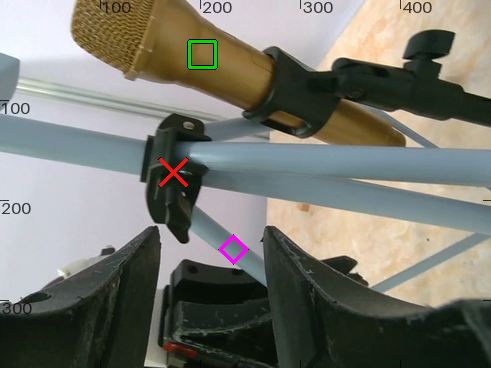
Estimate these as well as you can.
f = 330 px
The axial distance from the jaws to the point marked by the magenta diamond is 0.8 inches.
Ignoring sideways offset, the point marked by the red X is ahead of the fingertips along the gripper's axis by 1.4 inches.
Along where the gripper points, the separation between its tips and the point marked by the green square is 3.1 inches.
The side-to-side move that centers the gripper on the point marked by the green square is 0.2 inches left.
